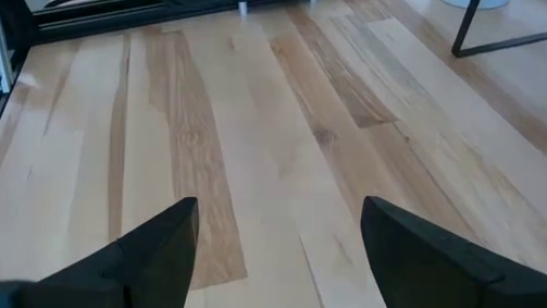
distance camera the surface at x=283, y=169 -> approx. 30.8 cm
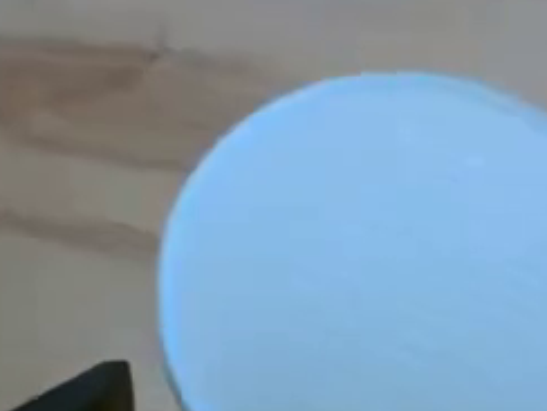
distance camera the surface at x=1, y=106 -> approx. 16.7 cm
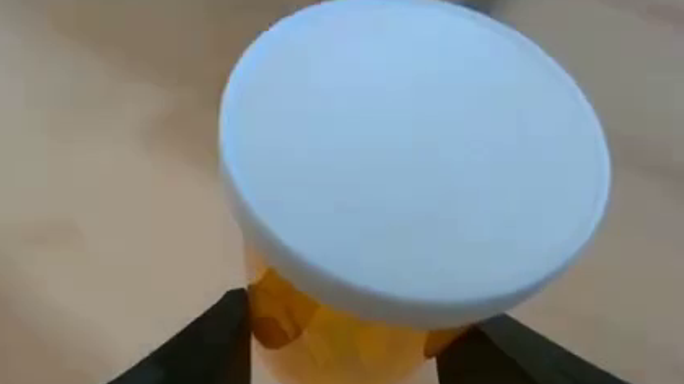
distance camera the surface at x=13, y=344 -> approx. 16.7 cm
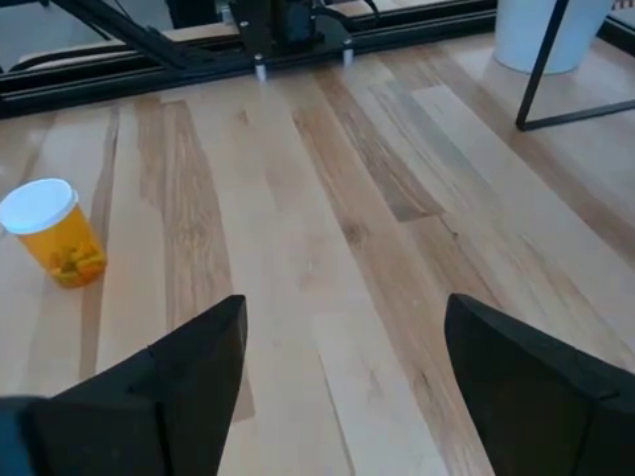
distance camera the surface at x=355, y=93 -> approx. 46.8 cm
